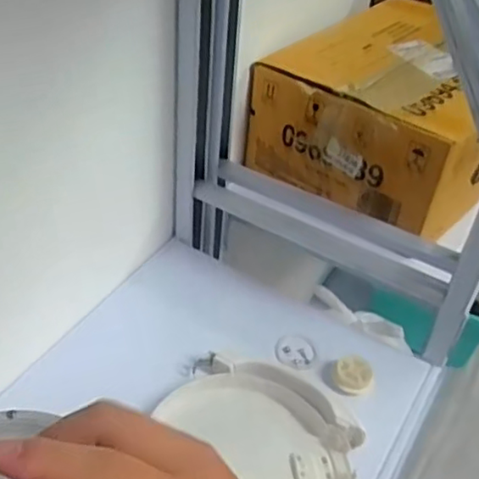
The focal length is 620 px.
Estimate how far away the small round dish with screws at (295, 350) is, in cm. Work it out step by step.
Opposite edges: (275, 352), (315, 352)
True span ≈ 5.1 cm
Span in pixels = 315 - 275 = 40 px
Distance = focal length · true span / span in pixels = 620 · 5.1 / 40 = 79.0 cm
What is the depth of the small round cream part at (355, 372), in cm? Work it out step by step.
Opposite edges: (333, 375), (373, 375)
True span ≈ 4.8 cm
Span in pixels = 373 - 333 = 40 px
Distance = focal length · true span / span in pixels = 620 · 4.8 / 40 = 74.4 cm
